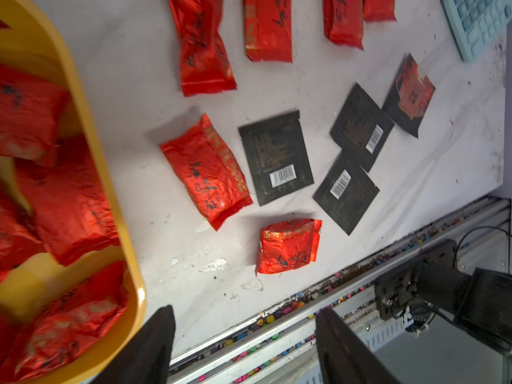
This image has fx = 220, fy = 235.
The lateral shift required before the jaws line up with the red tea bag seen at (267, 14) is 21 millimeters right.
In the gripper's frame, the red tea bag seen at (267, 14) sits relative to its pointing line, up or down, at 140 millimeters up.
Along where the gripper points, the separation between its tips and the red tea bag seen at (267, 14) is 221 millimeters.
Measured along the approach axis, the fingertips are short of the creased red sachet seen at (81, 316) by 50 millimeters.
